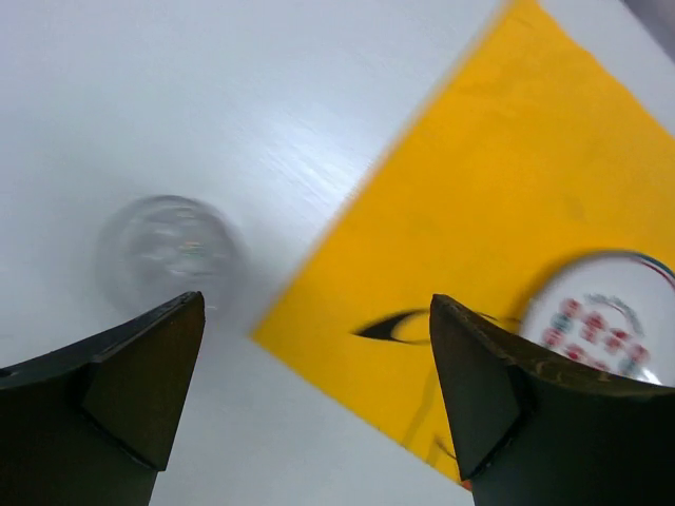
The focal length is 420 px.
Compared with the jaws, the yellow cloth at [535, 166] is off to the right.
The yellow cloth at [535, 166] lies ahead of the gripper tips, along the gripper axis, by 0.22 m.
